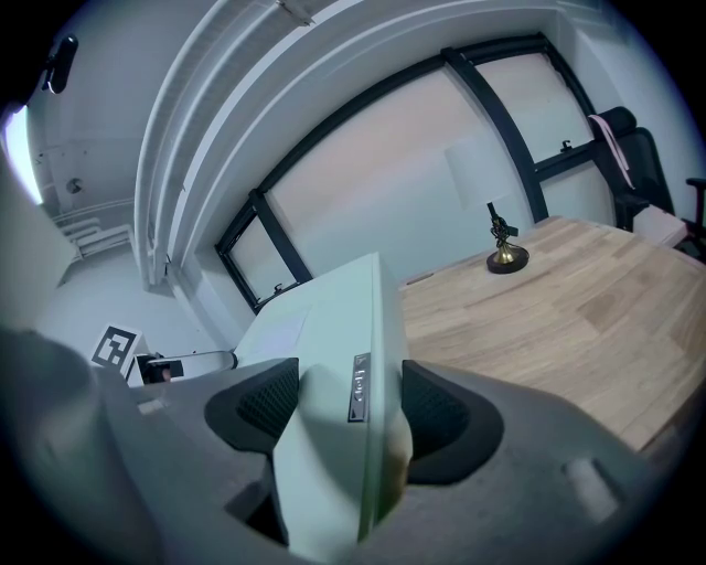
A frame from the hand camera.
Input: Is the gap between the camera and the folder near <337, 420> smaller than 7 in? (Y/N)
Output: Y
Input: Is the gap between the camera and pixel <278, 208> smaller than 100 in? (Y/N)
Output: Y
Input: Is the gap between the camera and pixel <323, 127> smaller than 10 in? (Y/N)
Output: N
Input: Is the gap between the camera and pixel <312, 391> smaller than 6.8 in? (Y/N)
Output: Y
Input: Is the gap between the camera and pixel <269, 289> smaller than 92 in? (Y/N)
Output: Y
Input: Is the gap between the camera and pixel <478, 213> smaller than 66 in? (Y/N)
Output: Y
